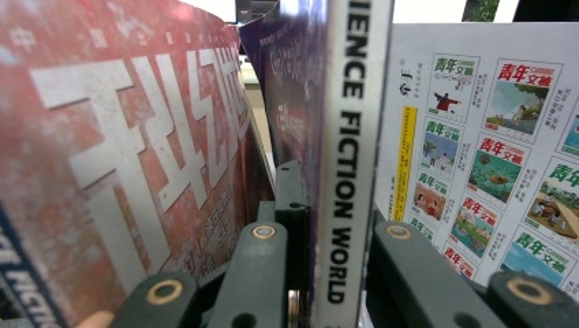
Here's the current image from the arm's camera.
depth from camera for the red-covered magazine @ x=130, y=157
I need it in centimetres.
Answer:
4.7 cm
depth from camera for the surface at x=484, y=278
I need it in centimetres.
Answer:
16.1 cm
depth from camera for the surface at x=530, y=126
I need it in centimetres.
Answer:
13.0 cm
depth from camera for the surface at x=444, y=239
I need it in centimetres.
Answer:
18.7 cm
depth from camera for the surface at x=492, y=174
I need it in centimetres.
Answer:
15.0 cm
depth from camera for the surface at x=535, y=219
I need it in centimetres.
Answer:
13.3 cm
